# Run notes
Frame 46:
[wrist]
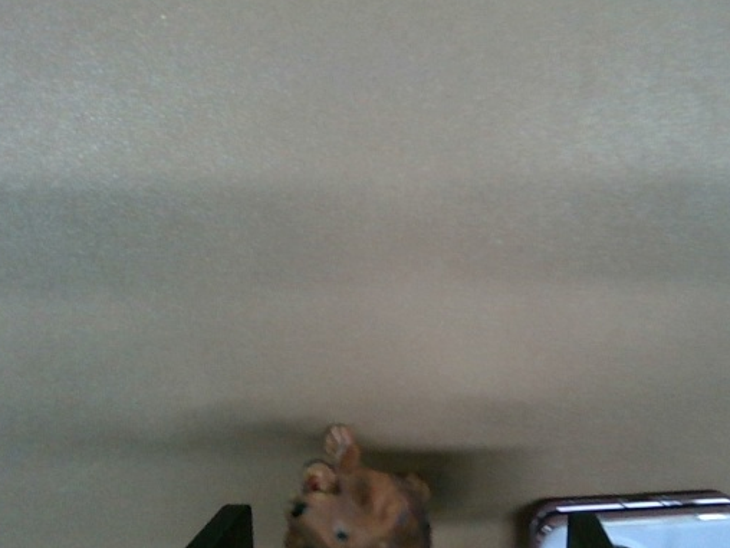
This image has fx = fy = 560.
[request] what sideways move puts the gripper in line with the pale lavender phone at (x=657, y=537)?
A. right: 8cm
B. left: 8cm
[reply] A.
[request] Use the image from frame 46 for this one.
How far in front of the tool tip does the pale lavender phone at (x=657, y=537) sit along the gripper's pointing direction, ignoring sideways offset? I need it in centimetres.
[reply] 1cm
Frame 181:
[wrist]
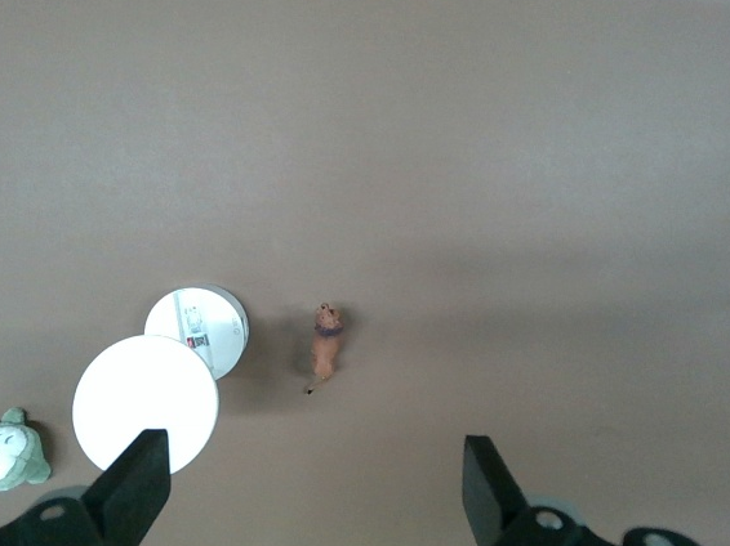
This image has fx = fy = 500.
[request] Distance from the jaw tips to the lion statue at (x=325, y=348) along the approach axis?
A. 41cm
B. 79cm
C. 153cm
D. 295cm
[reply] A.
